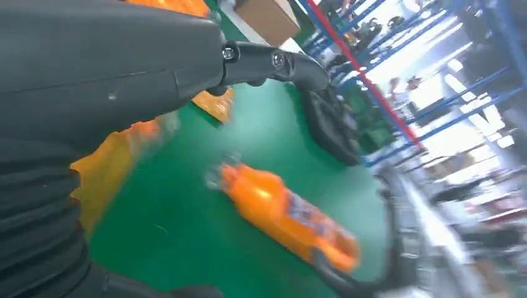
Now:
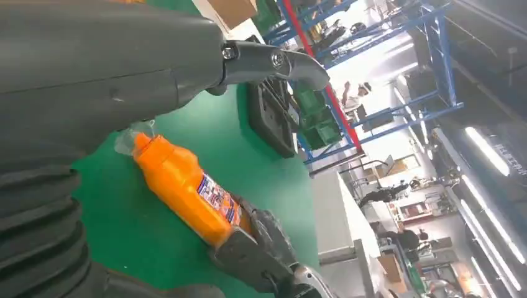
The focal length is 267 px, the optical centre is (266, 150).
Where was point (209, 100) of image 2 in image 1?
[272, 119]
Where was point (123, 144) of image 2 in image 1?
[215, 170]
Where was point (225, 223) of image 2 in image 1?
[316, 235]
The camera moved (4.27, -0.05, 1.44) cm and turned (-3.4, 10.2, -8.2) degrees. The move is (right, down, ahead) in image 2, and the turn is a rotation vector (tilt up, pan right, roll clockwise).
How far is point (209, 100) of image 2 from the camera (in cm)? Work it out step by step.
Same point in image 1: (272, 119)
Lens distortion: small
Without the rotation = (272, 119) rotated by (3.4, -10.2, 8.2) degrees = (230, 100)
Shift in x = 230 - 209 = 21 px
Pixels from centre = 230 - 266 = -36 px
Depth = (focal length * move right - pixels from centre * move ahead) / shift = (267 * 4.27 - (-36) * 1.44) / 21 = (1140.09 - (-51.84)) / 21 = 1191.93 / 21 = 56.8 cm
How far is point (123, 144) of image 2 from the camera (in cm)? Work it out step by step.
Same point in image 1: (215, 170)
Lens distortion: small
Without the rotation = (215, 170) rotated by (3.4, -10.2, 8.2) degrees = (162, 143)
Shift in x = 162 - 123 = 39 px
Pixels from centre = 162 - 266 = -104 px
Depth = (focal length * move right - pixels from centre * move ahead) / shift = (267 * 4.27 - (-104) * 1.44) / 39 = (1140.09 - (-149.76)) / 39 = 1289.85 / 39 = 33.1 cm
